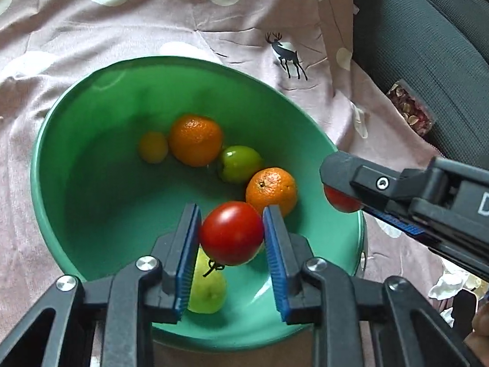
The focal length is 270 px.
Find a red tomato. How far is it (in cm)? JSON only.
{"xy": [233, 231], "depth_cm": 11.1}
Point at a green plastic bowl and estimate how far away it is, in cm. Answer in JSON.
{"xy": [102, 205], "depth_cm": 17.4}
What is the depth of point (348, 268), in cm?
13.9
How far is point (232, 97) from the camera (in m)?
0.237
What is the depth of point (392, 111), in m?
0.502
